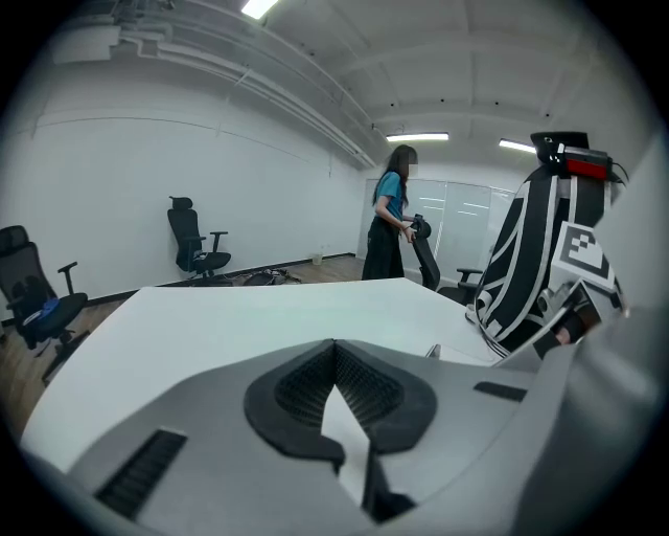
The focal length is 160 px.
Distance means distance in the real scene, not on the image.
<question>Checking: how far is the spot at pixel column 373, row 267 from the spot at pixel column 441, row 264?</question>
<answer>3.15 meters.</answer>
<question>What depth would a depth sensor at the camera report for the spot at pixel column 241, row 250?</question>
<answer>2.24 meters.</answer>
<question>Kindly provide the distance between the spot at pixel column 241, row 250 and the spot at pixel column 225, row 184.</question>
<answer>0.99 meters.</answer>
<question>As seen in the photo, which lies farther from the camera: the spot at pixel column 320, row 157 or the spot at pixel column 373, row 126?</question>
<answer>The spot at pixel column 320, row 157.</answer>
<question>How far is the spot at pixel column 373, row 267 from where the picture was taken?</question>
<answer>1.23 meters.</answer>
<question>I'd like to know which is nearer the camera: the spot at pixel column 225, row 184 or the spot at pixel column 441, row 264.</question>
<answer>The spot at pixel column 225, row 184.</answer>
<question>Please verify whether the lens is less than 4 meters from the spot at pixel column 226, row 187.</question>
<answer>Yes.</answer>
